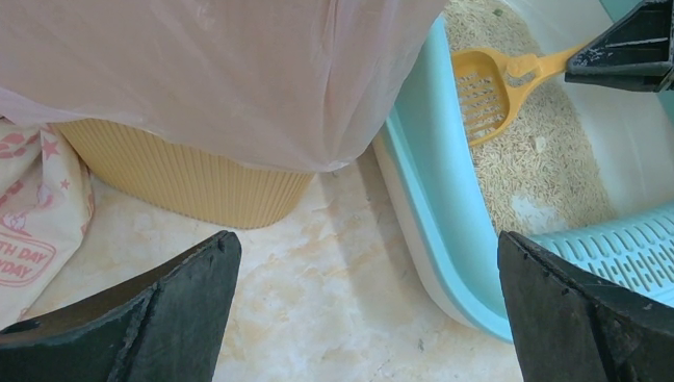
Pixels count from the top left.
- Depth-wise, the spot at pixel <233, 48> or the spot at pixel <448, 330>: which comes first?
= spot at pixel <233, 48>
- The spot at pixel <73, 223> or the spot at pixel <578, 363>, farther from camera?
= spot at pixel <73, 223>
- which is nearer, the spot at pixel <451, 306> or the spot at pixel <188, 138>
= spot at pixel <188, 138>
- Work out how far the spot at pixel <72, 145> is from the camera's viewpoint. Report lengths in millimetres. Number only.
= 330
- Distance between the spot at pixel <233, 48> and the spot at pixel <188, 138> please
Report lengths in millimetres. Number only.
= 57
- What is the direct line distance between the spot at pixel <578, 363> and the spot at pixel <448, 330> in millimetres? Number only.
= 325
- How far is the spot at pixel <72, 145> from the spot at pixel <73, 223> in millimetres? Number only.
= 58
